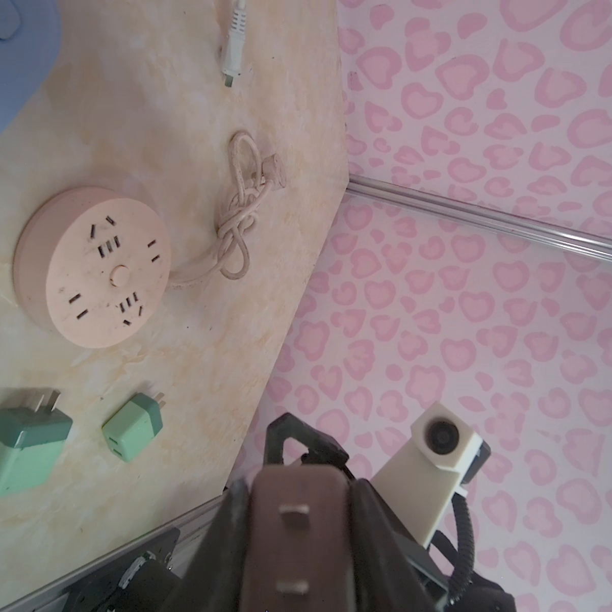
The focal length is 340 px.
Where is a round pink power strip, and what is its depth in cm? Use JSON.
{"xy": [93, 245], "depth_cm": 21.0}
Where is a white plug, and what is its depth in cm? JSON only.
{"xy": [236, 32], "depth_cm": 26.8}
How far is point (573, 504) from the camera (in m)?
0.61
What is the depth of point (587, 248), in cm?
70.1
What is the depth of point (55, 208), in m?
0.20
